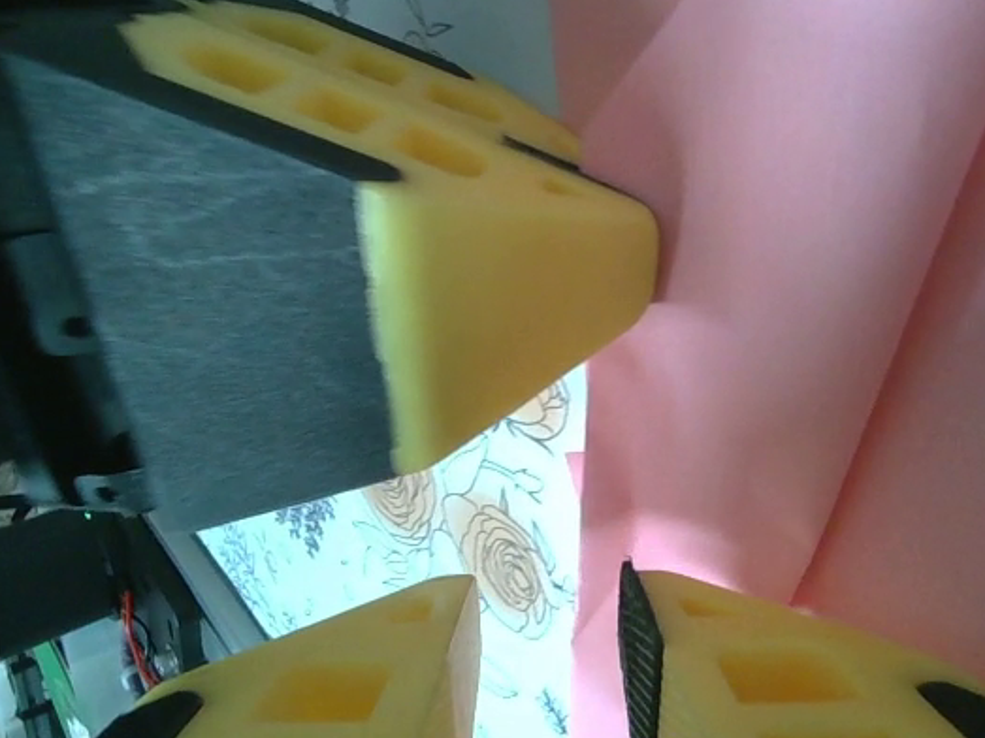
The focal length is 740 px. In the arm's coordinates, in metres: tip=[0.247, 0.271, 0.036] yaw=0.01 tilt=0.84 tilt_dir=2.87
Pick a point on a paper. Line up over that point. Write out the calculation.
Paper: pixel (880, 251)
Going straight down, the gripper lands at: (671, 537)
Error right in the picture: about 0.027 m
Error up in the picture: about 0.045 m
Picture right, in the arm's axes = (cos(yaw), sin(yaw)) = (cos(0.01), sin(0.01)) = (1.000, 0.010)
Picture up, in the arm's axes = (-sin(yaw), cos(yaw)) = (-0.010, 1.000)
Move = error right * picture right + error up * picture up = 0.027 * (1.000, 0.010) + 0.045 * (-0.010, 1.000) = (0.027, 0.045) m
New position = tip + move = (0.247, 0.271) + (0.027, 0.045) = (0.274, 0.316) m
Length of the move = sqrt(0.027^2 + 0.045^2) = 0.052 m
Lined up to begin with (within 0.02 m)? 0.052 >= 0.02, so no
